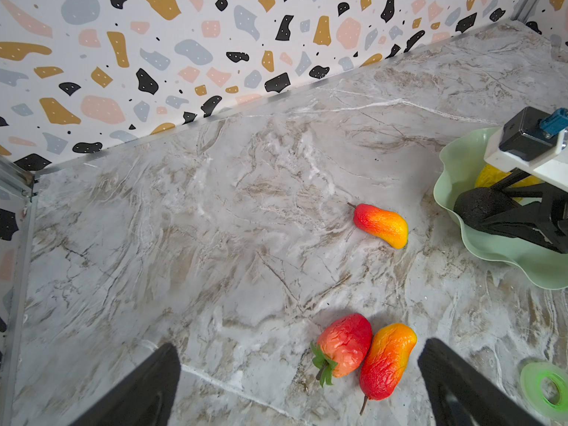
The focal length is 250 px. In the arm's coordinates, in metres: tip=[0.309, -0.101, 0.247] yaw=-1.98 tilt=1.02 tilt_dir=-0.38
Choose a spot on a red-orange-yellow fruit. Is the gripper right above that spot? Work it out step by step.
Red-orange-yellow fruit: at (384, 224)
Where the gripper would land: (307, 372)
Offset right in the picture: about 0.111 m
Offset up in the picture: about 0.161 m
Picture right, in the arm's axes = (cos(yaw), sin(yaw)) = (cos(-1.98), sin(-1.98)) = (-0.398, -0.917)
Picture up, in the arm's axes = (-sin(yaw), cos(yaw)) = (0.917, -0.398)
Move = offset right * picture right + offset up * picture up = 0.111 * (-0.398, -0.917) + 0.161 * (0.917, -0.398) = (0.103, -0.166) m
New position = tip + move = (0.309, -0.101) + (0.103, -0.166) = (0.412, -0.267) m
Length of the move = sqrt(0.103^2 + (-0.166)^2) = 0.195 m
Lined up (within 0.02 m)? 0.195 >= 0.02, so no
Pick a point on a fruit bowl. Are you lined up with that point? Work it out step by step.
Fruit bowl: at (552, 269)
Where the gripper would land: (307, 372)
Offset right in the picture: about 0.308 m
Offset up in the picture: about 0.099 m
Picture right, in the arm's axes = (cos(yaw), sin(yaw)) = (cos(-1.98), sin(-1.98)) = (-0.398, -0.917)
Picture up, in the arm's axes = (-sin(yaw), cos(yaw)) = (0.917, -0.398)
Move = offset right * picture right + offset up * picture up = 0.308 * (-0.398, -0.917) + 0.099 * (0.917, -0.398) = (-0.032, -0.322) m
New position = tip + move = (0.309, -0.101) + (-0.032, -0.322) = (0.277, -0.423) m
Length of the move = sqrt((-0.032)^2 + (-0.322)^2) = 0.324 m
Lined up (within 0.02 m)? 0.324 >= 0.02, so no
